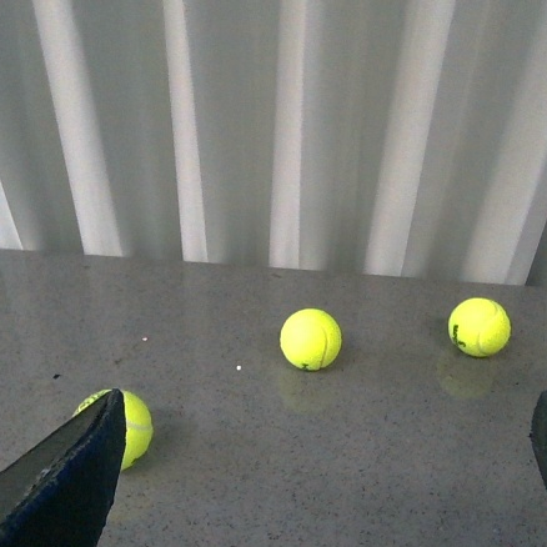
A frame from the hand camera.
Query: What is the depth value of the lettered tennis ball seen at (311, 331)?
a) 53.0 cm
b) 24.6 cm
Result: a
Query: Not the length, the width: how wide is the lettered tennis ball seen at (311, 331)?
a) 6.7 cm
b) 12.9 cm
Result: a
